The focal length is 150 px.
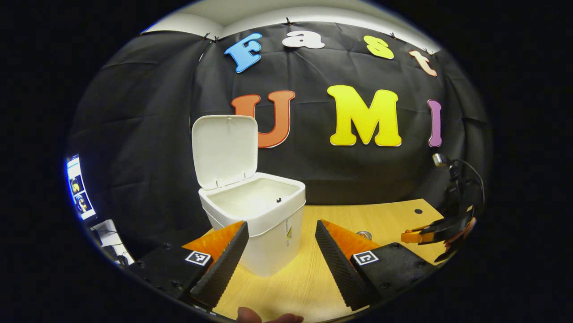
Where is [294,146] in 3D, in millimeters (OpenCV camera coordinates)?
(39, -97, 615)

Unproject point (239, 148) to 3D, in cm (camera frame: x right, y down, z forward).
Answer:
(-12.5, -5.3, 36.8)

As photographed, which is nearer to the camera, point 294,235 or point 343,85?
point 294,235

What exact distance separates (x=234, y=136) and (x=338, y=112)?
43.8cm

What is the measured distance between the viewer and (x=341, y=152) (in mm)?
579

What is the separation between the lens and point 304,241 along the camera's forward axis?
1.467ft

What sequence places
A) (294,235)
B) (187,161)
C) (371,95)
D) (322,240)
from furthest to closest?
(187,161) > (371,95) > (294,235) > (322,240)

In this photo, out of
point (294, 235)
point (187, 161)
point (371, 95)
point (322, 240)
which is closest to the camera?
point (322, 240)

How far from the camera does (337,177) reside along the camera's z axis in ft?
2.01

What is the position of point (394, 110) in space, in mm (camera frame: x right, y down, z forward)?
(497, -289, 471)

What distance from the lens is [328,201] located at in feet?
2.17

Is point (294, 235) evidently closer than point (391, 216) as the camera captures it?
Yes

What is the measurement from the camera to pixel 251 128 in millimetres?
379

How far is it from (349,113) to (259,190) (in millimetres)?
496

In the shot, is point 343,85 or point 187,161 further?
point 187,161

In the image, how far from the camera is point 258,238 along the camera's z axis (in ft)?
0.71

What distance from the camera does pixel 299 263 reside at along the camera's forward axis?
1.121 ft

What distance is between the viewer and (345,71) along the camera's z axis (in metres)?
0.48

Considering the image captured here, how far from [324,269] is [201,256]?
1.341ft

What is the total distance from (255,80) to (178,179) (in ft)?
2.29

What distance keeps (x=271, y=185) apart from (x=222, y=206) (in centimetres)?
15.4

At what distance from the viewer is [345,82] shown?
19.63 inches

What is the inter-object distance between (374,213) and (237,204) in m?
0.62
